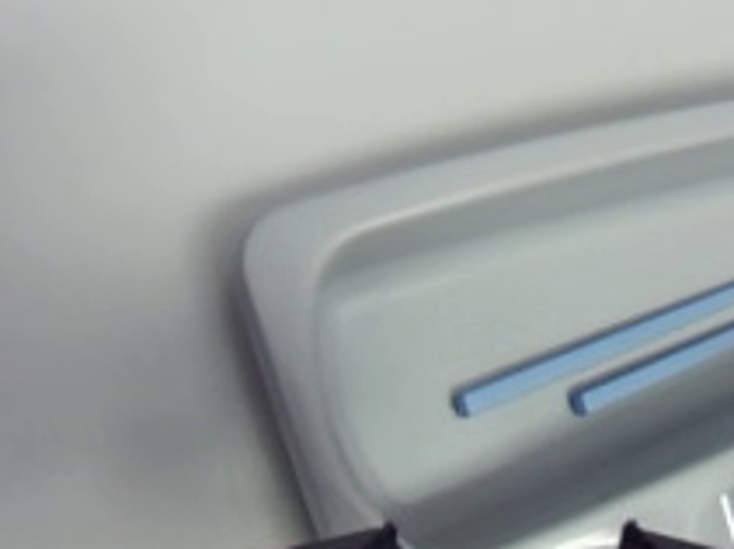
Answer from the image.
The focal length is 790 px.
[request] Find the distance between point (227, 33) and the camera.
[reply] roughly 21 cm
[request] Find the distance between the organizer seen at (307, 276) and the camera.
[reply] roughly 16 cm
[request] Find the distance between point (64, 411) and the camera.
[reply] roughly 17 cm
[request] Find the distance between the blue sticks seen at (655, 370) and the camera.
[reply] roughly 21 cm
